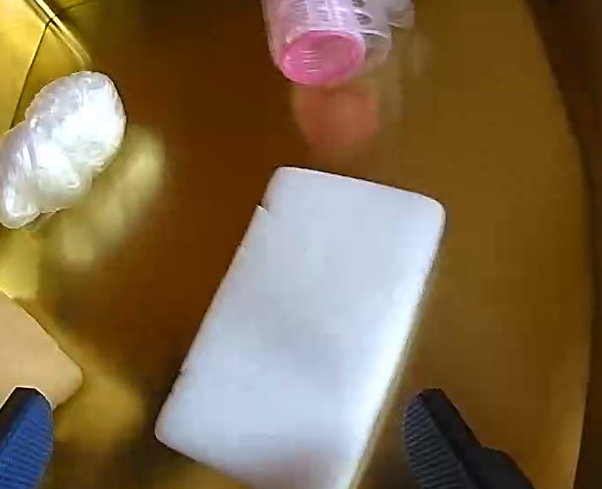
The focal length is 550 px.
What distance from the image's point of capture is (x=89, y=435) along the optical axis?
183 millimetres

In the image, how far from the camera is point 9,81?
25.3cm

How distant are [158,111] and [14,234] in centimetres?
8.8

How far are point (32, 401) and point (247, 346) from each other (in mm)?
67

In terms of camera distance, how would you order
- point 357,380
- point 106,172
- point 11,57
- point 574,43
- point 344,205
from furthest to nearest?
point 11,57 > point 106,172 > point 574,43 > point 344,205 > point 357,380

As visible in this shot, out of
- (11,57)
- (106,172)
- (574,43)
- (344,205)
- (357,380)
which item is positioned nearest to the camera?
(357,380)

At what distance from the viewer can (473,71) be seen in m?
0.202

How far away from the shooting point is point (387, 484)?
0.514 ft

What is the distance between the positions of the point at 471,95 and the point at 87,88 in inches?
6.04

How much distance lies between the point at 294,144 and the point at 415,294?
0.084 meters

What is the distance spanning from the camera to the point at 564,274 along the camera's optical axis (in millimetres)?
167

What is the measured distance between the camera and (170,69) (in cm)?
24.0

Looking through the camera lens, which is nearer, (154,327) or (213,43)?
(154,327)

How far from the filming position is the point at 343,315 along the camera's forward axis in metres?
0.153

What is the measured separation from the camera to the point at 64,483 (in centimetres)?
17.8

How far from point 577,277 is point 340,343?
8.5cm

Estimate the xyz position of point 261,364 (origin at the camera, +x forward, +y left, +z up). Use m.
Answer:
(0.151, 0.011, -0.034)

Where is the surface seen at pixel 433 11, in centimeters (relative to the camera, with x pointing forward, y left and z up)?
(21.7, -6.0, 10.0)

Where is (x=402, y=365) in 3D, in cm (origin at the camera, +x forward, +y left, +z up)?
(17.0, -3.3, -3.8)

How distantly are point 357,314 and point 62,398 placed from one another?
109 millimetres

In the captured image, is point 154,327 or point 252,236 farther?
point 154,327

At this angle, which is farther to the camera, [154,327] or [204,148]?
[204,148]

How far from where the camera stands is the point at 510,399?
15.8 centimetres
